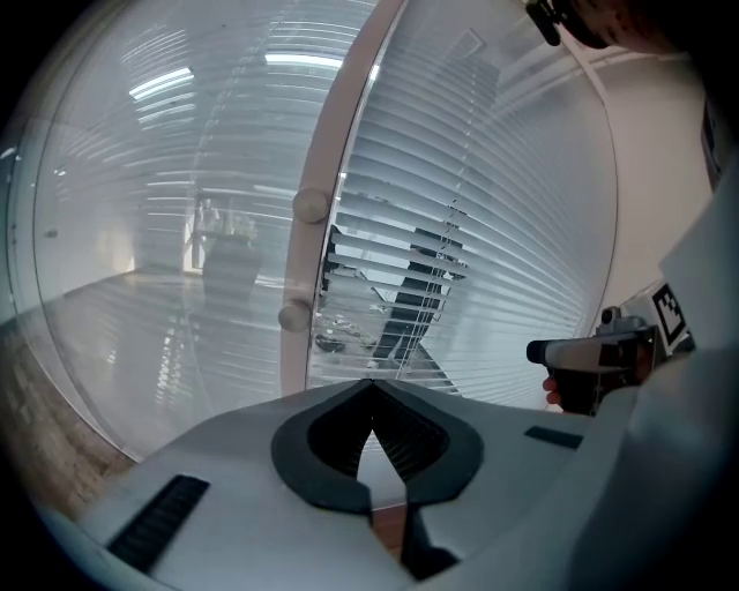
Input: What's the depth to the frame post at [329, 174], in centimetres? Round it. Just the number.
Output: 14
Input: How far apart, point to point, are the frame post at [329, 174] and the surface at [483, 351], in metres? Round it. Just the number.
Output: 0.38
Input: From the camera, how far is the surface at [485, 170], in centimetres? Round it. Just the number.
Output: 20
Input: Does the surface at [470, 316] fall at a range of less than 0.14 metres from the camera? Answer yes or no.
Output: no
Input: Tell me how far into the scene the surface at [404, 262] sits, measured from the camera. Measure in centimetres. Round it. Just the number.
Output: 22
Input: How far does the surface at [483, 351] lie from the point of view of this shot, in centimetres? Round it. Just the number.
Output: 30
